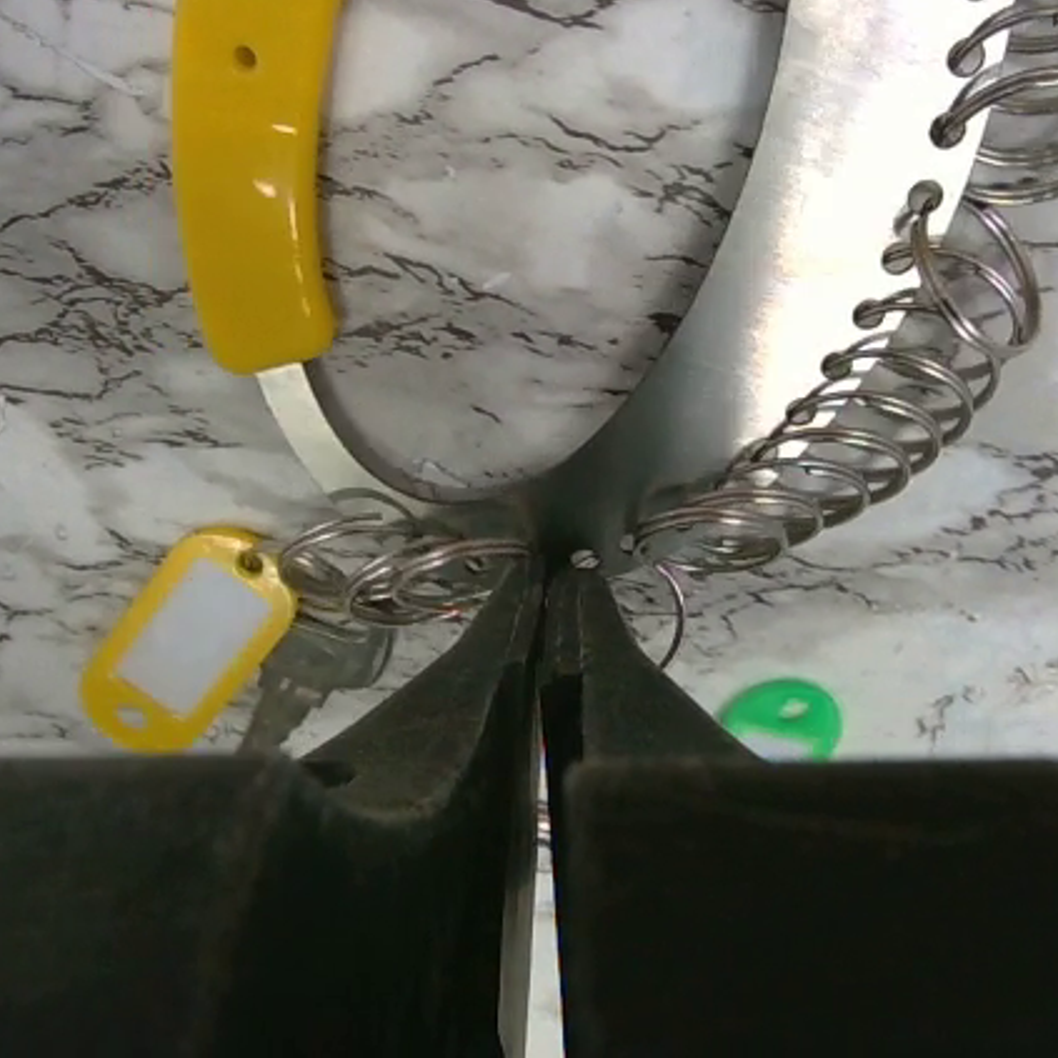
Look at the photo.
Question: Facing the lens head-on, would the yellow tag at pixel 218,606 be off to your left or right?
Answer: right

Question: Which direction should a lid resting on the yellow tag at pixel 218,606 be shifted in the image to cover the green-tagged key at pixel 784,719 instead, left or right?
Answer: right

Question: Which way should the camera pan to bring the green-tagged key at pixel 784,719 to the middle of the frame: left or right?
Answer: right

